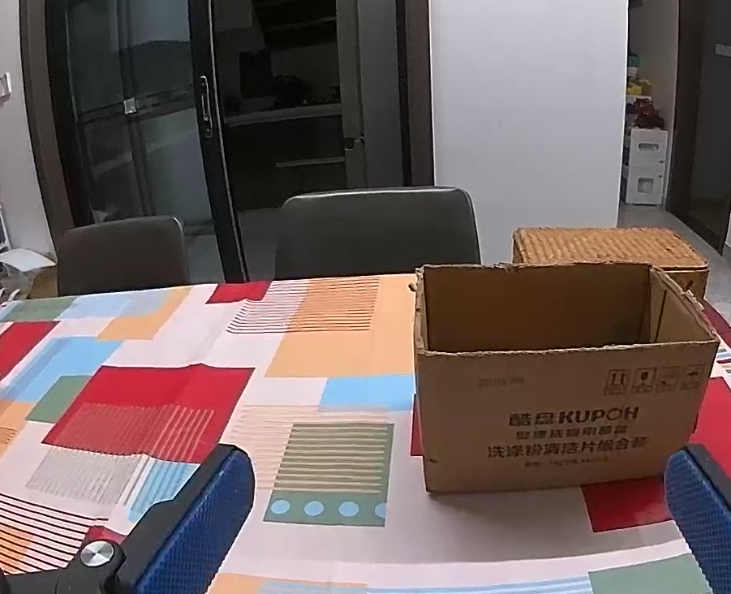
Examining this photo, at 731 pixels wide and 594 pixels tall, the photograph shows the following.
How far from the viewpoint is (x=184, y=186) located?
1.749 m

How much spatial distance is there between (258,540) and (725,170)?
3341 millimetres

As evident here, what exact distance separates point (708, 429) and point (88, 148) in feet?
6.897

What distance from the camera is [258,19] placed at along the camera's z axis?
123.44 inches

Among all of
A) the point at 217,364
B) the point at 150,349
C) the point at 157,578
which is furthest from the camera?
the point at 150,349

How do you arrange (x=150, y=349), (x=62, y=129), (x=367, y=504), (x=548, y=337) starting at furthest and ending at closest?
(x=62, y=129) > (x=150, y=349) > (x=548, y=337) > (x=367, y=504)

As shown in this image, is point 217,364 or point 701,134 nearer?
point 217,364

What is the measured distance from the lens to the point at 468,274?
0.453 metres

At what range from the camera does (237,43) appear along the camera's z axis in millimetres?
3230

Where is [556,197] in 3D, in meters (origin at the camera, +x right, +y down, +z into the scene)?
(0.592, -0.317, 1.459)

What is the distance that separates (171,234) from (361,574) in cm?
75.7

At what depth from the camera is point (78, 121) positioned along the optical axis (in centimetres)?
166.6

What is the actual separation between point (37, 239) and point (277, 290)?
64.36 inches

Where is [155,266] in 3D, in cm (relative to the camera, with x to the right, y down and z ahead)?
(-41.5, -6.0, 91.8)

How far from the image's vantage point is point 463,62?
1.310m

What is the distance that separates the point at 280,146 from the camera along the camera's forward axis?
3379mm

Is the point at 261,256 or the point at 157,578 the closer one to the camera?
the point at 157,578

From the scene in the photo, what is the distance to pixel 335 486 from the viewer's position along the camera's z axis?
42.7 centimetres

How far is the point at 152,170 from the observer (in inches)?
68.18

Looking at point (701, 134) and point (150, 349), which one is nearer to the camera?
point (150, 349)

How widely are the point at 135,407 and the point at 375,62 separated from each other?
1.349 metres

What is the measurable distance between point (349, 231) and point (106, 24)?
1440mm

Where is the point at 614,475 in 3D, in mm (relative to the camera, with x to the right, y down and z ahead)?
(208, 154, 367)
